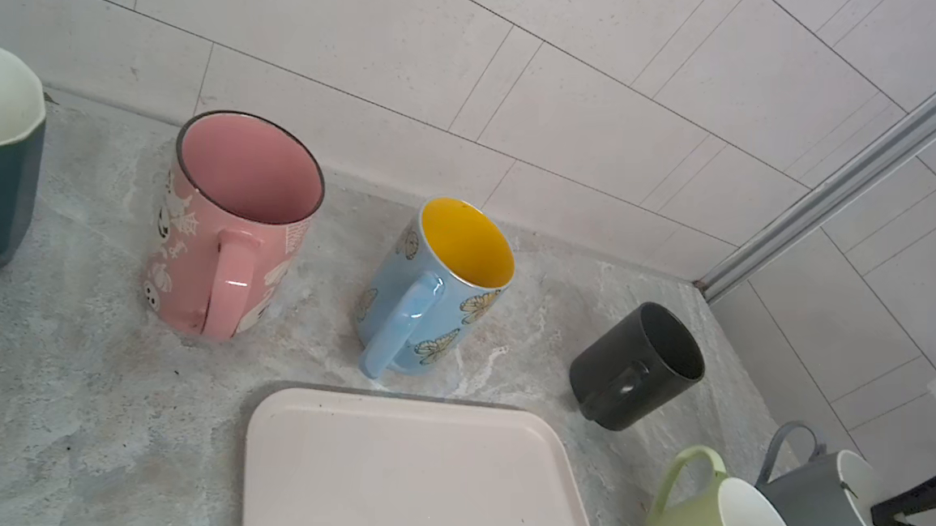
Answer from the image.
With a gradient filter shading the lower part of the frame, which of the blue mug @ (446, 272) or the black mug @ (641, 363) receives heavier shading?
the black mug
Which way would a fan aimed from the black mug @ (641, 363) at the blue mug @ (446, 272) push the air, right or left as seen by the camera?
left
Numbering the items starting from the image's left edge, which gets number 1, the blue mug @ (446, 272) or the pink ghost mug @ (246, 181)?
the pink ghost mug
To list the pink ghost mug @ (246, 181) ahead of the black mug @ (641, 363) when naming things across the image from one edge to the other, which edge, left or right, do you begin at?
left
